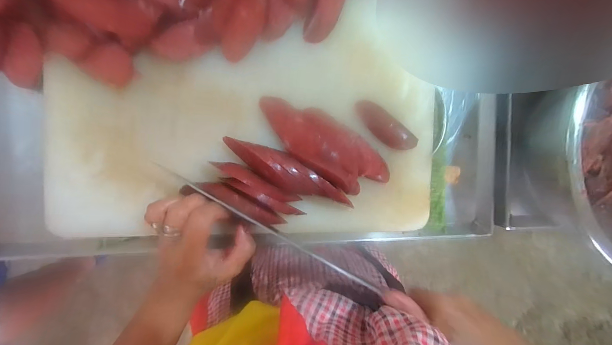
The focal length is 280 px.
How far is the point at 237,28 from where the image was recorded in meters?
0.30

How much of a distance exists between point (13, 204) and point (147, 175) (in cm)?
31.2

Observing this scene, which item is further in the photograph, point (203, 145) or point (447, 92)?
point (447, 92)

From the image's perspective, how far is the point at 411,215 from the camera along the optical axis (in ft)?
1.17

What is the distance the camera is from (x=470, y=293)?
57.05 inches

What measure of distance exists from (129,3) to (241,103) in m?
0.14

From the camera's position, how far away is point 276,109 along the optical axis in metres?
0.31

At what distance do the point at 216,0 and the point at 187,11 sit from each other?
0.102 feet

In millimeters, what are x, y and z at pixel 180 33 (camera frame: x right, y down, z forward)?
(-131, -146, 290)

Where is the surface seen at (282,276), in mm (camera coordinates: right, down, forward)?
(-31, 137, 365)

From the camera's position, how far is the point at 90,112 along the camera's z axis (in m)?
0.29

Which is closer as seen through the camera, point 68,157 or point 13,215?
point 68,157

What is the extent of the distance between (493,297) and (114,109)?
5.962ft

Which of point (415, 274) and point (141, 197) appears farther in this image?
point (415, 274)

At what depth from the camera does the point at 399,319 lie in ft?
0.72

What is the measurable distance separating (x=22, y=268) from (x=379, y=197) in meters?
1.32

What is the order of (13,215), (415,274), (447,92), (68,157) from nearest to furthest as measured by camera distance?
(68,157)
(447,92)
(13,215)
(415,274)

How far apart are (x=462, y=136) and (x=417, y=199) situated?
0.385 feet

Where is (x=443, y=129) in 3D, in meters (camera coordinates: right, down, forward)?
(0.183, -0.057, 0.366)

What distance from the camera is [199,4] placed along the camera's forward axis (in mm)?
280

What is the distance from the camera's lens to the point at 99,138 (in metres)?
0.29

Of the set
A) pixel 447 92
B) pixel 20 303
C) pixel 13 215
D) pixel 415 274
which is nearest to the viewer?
pixel 447 92

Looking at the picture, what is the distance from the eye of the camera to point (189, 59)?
306 millimetres
